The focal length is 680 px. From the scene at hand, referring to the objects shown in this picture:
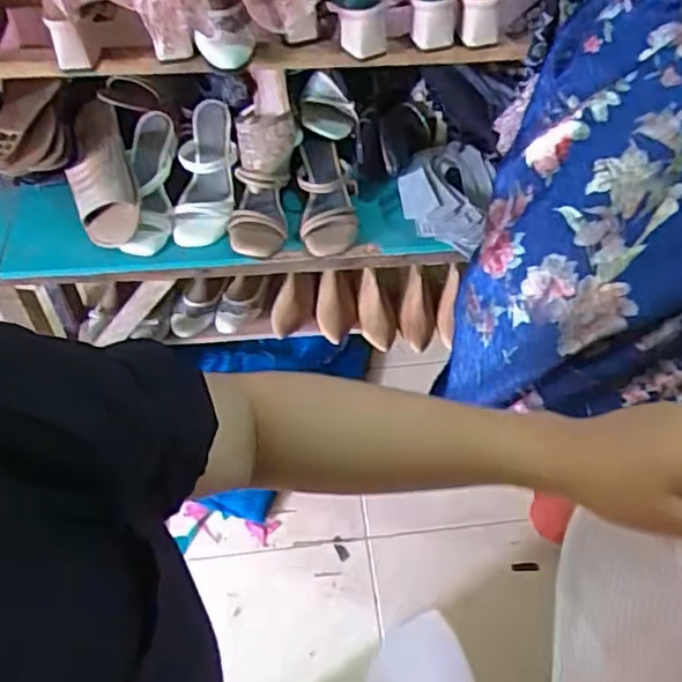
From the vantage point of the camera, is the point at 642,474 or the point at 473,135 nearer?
the point at 642,474

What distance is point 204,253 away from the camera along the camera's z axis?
3.411 ft

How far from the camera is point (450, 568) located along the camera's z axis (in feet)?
4.514

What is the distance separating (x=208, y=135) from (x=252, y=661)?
3.129 ft

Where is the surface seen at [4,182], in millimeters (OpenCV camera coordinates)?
(-564, -266, 1143)

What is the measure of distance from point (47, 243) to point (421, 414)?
3.084ft

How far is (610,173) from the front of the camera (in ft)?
2.201

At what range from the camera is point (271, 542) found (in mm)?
1410

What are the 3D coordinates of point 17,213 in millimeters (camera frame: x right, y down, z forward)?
(-545, -216, 1153)

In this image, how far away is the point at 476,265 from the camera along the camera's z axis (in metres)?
0.801

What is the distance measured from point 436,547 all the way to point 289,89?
36.16 inches

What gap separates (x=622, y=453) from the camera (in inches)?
13.81

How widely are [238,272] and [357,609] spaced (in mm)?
725

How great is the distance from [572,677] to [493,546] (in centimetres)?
86.7

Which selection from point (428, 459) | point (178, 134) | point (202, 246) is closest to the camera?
point (428, 459)

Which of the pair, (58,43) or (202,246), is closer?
(58,43)

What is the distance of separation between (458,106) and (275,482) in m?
0.858

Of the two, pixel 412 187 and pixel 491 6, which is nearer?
pixel 491 6

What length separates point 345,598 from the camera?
53.27 inches

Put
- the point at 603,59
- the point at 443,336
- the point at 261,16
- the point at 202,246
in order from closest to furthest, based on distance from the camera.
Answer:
the point at 603,59 < the point at 261,16 < the point at 202,246 < the point at 443,336

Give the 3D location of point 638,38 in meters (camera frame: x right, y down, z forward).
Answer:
(0.305, -0.310, 0.701)

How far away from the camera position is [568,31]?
756 millimetres

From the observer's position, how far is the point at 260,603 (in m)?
1.342
